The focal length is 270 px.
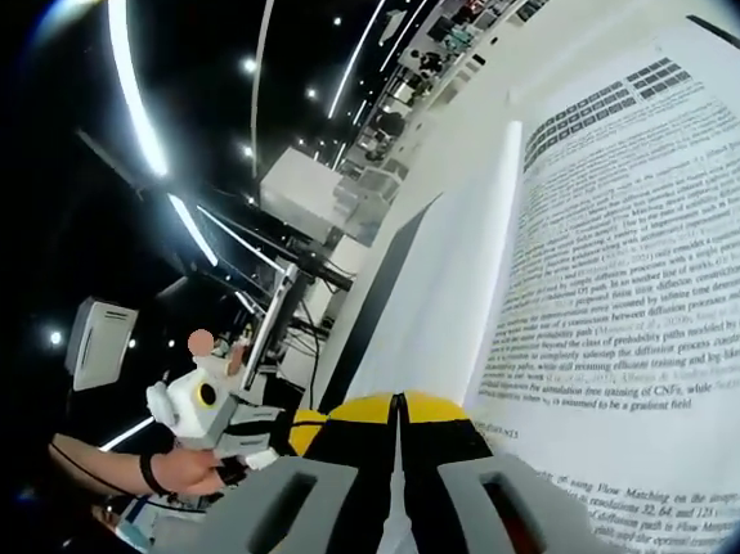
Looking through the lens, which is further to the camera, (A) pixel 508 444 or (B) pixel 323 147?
(B) pixel 323 147

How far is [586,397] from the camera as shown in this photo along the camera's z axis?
6.2 centimetres

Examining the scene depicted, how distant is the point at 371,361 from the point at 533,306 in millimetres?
206

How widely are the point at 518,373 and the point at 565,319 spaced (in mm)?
31

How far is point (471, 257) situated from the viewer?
0.632ft

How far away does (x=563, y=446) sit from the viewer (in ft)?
0.20

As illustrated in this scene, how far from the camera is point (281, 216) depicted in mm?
4890

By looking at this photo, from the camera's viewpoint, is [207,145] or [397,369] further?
[207,145]

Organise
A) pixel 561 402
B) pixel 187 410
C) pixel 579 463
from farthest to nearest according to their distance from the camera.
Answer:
1. pixel 187 410
2. pixel 561 402
3. pixel 579 463

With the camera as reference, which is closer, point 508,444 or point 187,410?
point 508,444

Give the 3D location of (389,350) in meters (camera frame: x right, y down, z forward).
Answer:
(0.018, 0.070, 0.254)

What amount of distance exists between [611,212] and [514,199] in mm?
92

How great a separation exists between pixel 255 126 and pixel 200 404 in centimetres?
412.5

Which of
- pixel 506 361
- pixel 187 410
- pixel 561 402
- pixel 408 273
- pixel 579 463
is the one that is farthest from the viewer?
pixel 408 273

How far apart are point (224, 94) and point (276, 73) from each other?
947mm

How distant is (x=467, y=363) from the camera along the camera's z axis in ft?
0.45

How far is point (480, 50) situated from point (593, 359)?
236.5cm

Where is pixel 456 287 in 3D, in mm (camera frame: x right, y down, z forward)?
(64, 8, 195)

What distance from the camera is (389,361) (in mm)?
239

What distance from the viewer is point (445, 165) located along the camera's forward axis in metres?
0.44

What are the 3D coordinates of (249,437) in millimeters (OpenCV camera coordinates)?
(-119, 152, 208)

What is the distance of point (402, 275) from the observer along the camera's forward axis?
335 mm

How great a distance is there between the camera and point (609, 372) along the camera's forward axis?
0.191 feet
